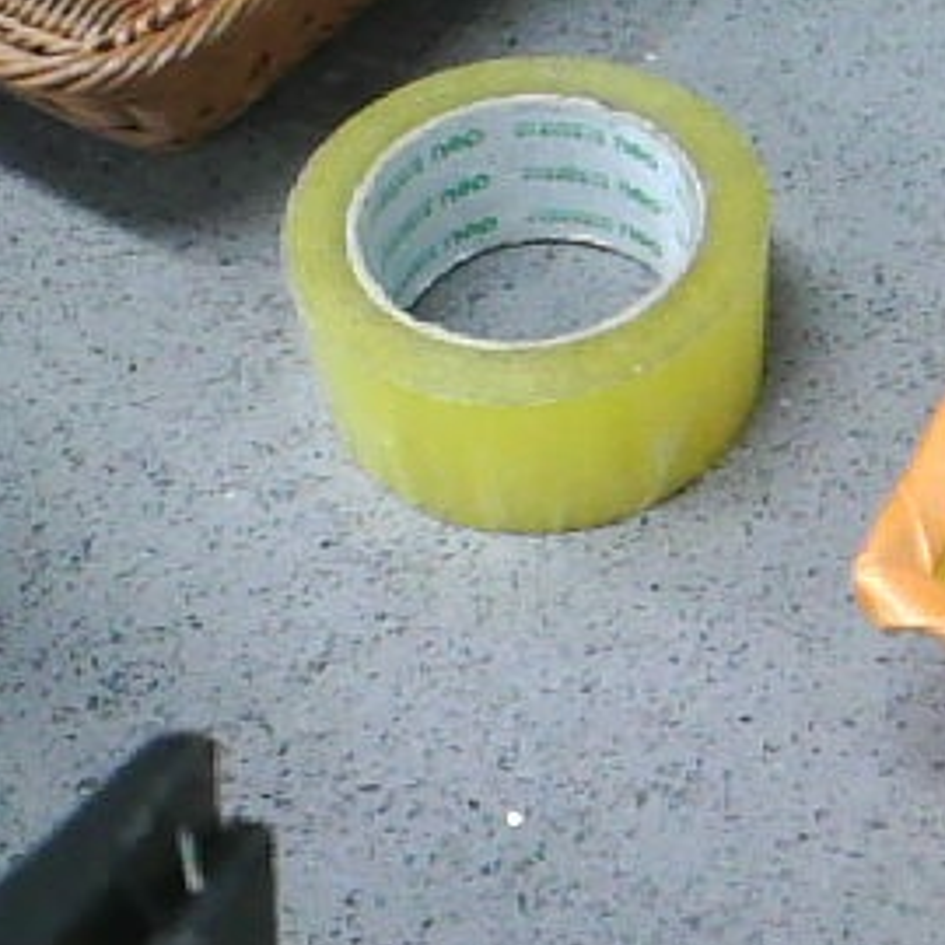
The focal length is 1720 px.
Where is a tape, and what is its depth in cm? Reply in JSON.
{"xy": [561, 432], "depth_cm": 36.7}
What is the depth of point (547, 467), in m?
0.374
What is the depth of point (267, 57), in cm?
45.8
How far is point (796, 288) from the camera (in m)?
0.440
